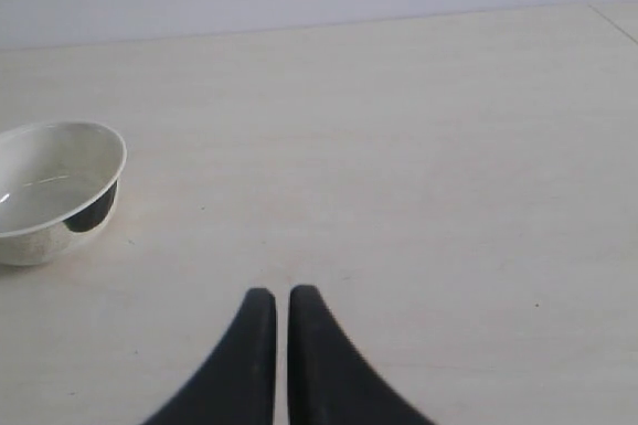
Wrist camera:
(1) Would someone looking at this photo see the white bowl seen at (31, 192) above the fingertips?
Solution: Yes.
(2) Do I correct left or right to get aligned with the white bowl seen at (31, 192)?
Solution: Left, no doubt.
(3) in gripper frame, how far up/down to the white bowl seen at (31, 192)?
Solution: Move 8.0 cm down.
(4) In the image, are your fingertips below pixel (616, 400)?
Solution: No.
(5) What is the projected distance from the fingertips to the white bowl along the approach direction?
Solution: Approximately 28.4 cm.
